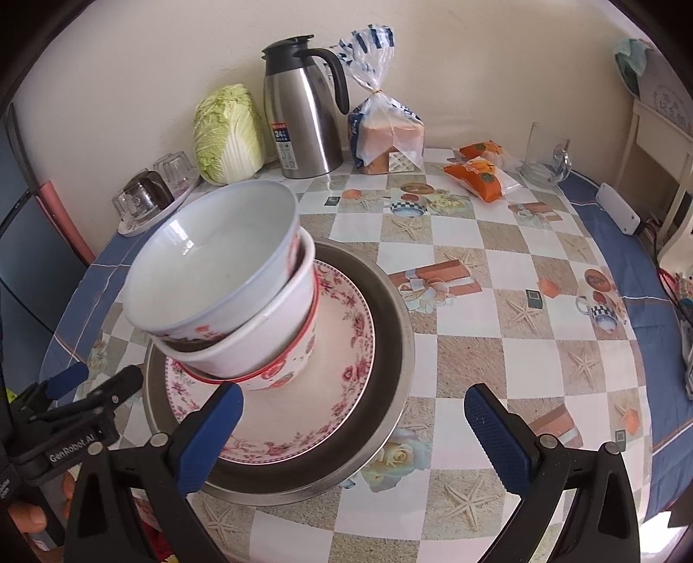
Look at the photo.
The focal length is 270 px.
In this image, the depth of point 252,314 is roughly 113 mm.
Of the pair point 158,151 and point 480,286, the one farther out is point 158,151.
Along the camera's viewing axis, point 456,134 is 451 mm out.
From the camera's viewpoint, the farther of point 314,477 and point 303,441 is point 303,441.
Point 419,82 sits 375 mm from the camera.
